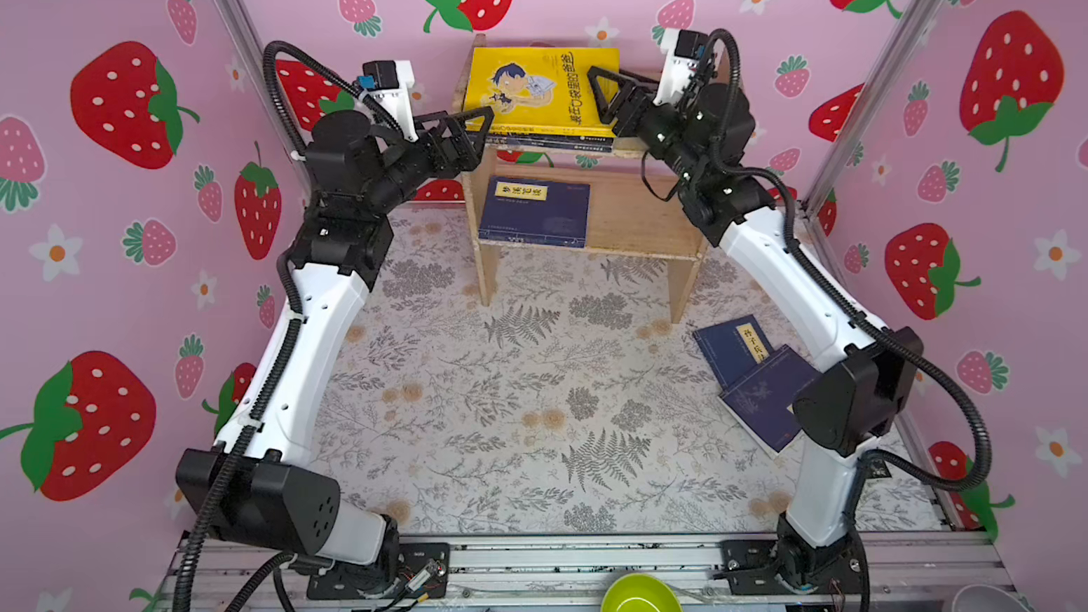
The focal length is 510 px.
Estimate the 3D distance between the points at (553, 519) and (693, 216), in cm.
52.6
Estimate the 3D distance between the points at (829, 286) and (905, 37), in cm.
69.4
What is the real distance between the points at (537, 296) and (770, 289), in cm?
57.8
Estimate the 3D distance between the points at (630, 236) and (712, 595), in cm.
55.3
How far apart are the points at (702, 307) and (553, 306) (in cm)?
30.7
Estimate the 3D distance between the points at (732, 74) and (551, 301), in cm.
65.4
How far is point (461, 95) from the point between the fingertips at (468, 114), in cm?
5.3
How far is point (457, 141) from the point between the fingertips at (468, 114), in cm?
10.1
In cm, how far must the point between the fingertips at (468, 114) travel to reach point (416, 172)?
12.9
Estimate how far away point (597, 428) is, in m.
0.896
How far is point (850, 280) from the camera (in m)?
1.148
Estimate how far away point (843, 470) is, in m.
0.560
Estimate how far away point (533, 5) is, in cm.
92.0
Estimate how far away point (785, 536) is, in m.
0.676
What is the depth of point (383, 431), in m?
0.895
